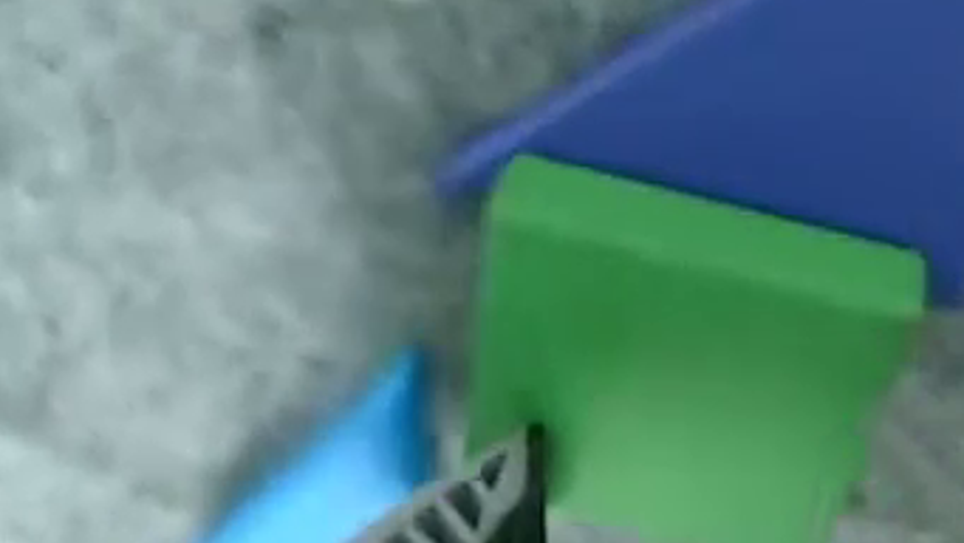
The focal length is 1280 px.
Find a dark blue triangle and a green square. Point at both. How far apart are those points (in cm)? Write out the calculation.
Dark blue triangle: at (843, 89), depth ≈ 10.7 cm
Green square: at (705, 354), depth ≈ 11.1 cm
Offset across the image ≈ 2.5 cm
Depth offset = 11.1 - 10.7 = 0.4 cm
Straight-line distance = sqrt(offset across the image^2 + depth offset^2) = sqrt(2.5^2 + 0.4^2) = 2.5 cm
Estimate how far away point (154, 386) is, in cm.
12.3
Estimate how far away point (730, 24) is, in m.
0.106
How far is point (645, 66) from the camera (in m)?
0.108
